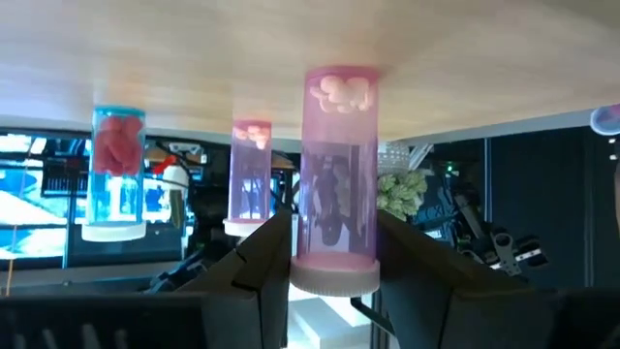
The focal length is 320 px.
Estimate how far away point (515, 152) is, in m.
2.490
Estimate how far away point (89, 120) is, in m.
0.181
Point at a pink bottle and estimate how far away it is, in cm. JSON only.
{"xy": [334, 265], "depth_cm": 8.7}
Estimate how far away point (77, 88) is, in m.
0.116
